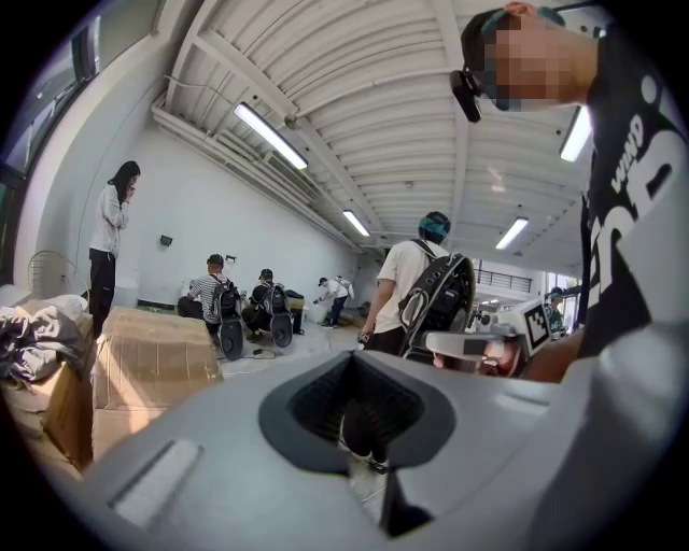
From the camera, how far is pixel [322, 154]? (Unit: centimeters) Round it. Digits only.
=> 181
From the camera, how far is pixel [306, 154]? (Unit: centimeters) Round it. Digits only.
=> 207
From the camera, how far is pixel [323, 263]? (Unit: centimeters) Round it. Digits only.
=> 451
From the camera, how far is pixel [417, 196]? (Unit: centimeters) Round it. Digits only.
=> 245
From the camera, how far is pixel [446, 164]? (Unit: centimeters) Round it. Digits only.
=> 160
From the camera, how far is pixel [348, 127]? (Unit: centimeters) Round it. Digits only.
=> 151
